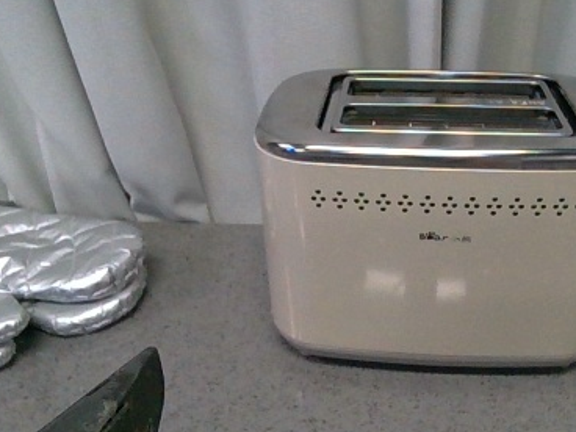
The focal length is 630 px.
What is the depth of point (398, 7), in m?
0.546
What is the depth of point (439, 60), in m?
0.560
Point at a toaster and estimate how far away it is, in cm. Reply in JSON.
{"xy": [446, 208], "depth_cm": 38.3}
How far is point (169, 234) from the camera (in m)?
0.639
